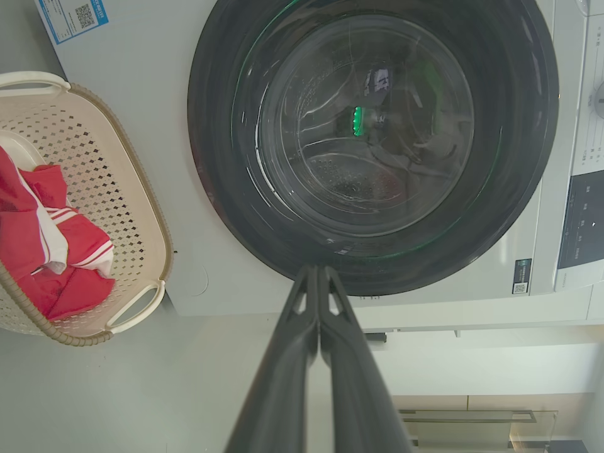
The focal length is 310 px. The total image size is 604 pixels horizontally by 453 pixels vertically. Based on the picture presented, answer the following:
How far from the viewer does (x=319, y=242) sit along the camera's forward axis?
0.467 meters

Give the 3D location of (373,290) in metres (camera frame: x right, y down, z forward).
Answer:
(0.106, 0.094, 0.445)

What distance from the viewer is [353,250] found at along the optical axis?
1.520 feet

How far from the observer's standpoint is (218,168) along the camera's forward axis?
0.431 m

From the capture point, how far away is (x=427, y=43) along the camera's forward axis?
0.374 m

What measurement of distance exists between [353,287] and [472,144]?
25.4 centimetres

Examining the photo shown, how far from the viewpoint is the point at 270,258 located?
0.468 m

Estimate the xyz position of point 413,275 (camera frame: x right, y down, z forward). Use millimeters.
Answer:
(157, 68, 422)

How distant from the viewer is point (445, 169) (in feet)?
1.373

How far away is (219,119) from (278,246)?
0.192 meters

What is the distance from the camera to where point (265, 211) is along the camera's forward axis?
0.455 metres

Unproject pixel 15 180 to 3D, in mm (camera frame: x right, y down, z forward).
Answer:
(-278, -45, 300)

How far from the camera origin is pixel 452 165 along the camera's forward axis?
0.413 meters

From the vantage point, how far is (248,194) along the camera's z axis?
0.446 metres
